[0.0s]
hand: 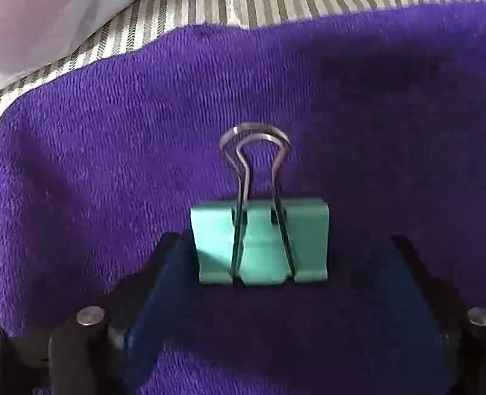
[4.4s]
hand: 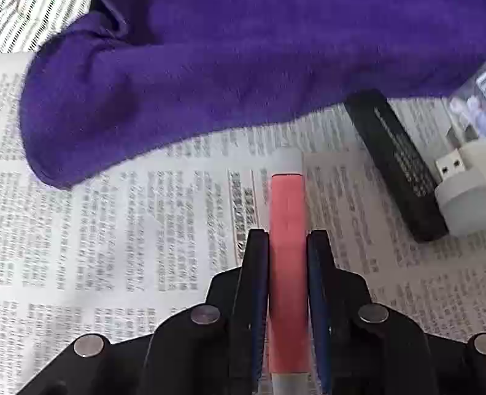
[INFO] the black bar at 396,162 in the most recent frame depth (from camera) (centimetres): 15.6
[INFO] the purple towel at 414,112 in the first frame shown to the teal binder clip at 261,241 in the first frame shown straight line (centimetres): 8.3
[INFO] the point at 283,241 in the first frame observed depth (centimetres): 11.2
